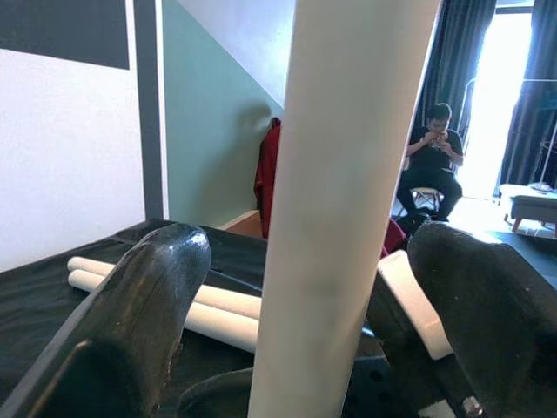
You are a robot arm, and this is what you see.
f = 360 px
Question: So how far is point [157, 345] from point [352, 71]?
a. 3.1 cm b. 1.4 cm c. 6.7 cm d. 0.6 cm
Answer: c. 6.7 cm

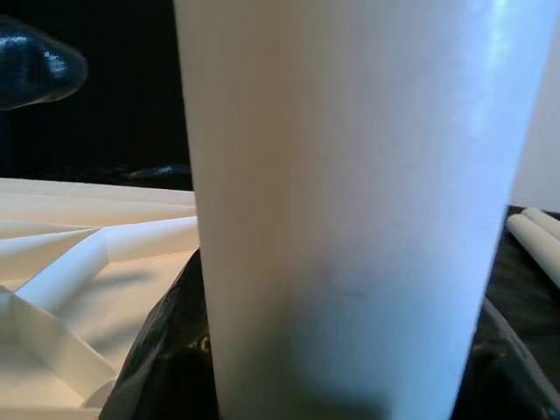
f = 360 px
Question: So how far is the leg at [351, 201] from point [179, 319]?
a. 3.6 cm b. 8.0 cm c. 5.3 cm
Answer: a. 3.6 cm

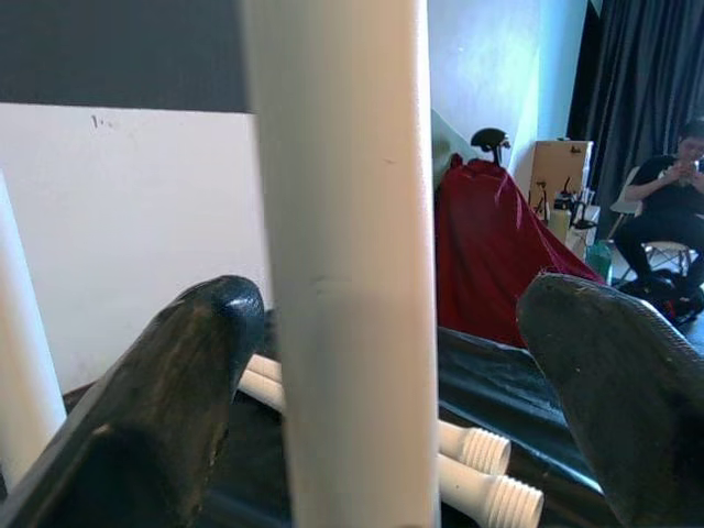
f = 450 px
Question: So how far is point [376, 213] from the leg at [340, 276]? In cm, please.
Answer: 1.2 cm.

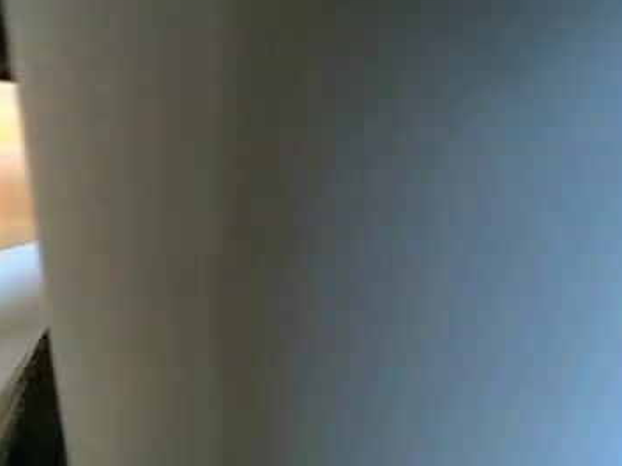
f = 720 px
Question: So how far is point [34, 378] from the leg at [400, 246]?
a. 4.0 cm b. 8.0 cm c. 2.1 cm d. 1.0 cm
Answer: a. 4.0 cm

